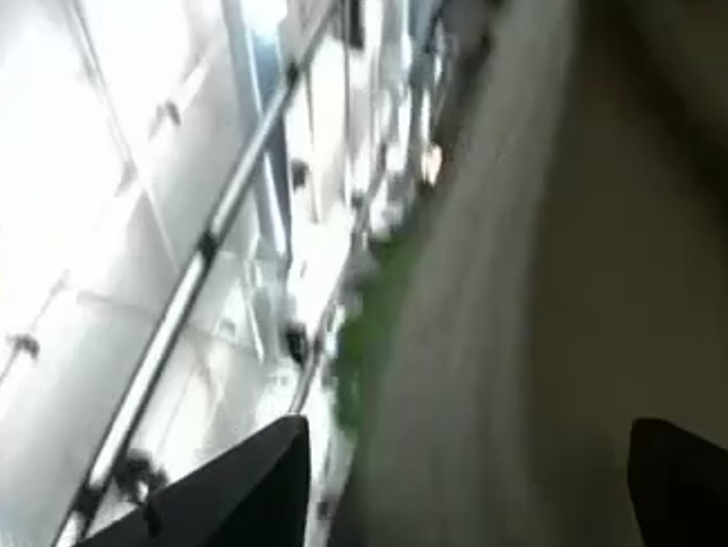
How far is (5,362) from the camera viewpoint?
3.112 meters

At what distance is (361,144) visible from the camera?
4.604m

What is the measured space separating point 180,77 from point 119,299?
1.209m

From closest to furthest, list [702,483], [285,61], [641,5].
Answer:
[702,483] → [641,5] → [285,61]

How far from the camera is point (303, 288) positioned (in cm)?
472.7

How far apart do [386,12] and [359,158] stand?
0.867 meters

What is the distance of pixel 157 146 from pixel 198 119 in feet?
1.148

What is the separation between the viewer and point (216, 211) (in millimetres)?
3354

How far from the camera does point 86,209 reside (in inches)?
136.94

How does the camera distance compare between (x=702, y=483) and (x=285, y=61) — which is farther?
(x=285, y=61)

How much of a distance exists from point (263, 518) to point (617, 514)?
53mm

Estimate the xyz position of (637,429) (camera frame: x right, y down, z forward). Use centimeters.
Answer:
(3.9, 2.2, 10.0)

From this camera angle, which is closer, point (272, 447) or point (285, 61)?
point (272, 447)

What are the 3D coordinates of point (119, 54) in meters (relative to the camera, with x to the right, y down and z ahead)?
(-1.127, -1.009, 3.502)

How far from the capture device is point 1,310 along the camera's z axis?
3.055 meters

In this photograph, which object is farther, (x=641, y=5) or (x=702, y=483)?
(x=641, y=5)

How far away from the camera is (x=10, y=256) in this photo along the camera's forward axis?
3.077 metres

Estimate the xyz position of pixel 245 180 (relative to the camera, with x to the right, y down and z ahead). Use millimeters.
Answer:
(-556, -435, 3518)

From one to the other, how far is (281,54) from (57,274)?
1609 mm

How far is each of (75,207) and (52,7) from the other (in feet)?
2.762

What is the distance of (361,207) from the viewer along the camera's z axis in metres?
4.720

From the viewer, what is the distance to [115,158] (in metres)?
3.608

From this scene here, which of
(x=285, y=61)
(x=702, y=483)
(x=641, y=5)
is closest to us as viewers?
(x=702, y=483)
